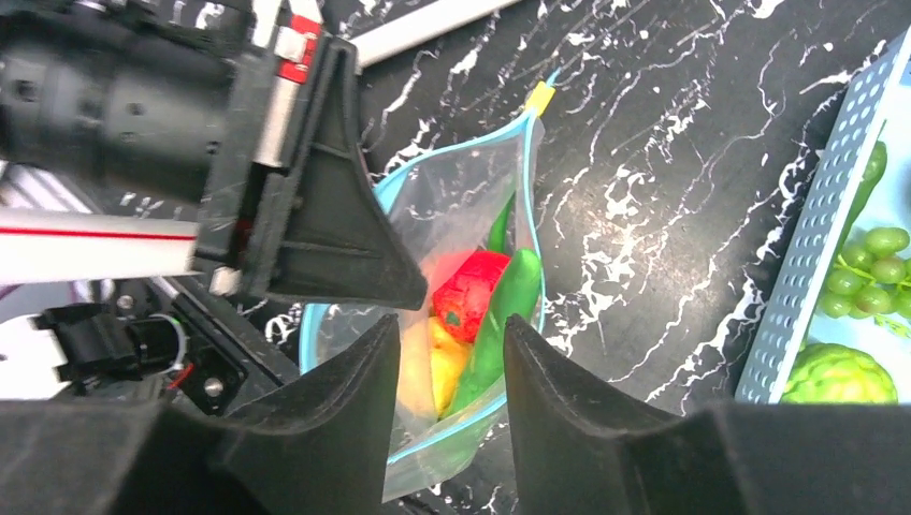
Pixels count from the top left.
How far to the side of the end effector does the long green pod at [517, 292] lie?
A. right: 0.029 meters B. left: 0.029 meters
A.
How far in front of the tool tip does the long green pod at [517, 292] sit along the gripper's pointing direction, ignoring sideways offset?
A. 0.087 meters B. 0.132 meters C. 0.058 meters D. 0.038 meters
D.
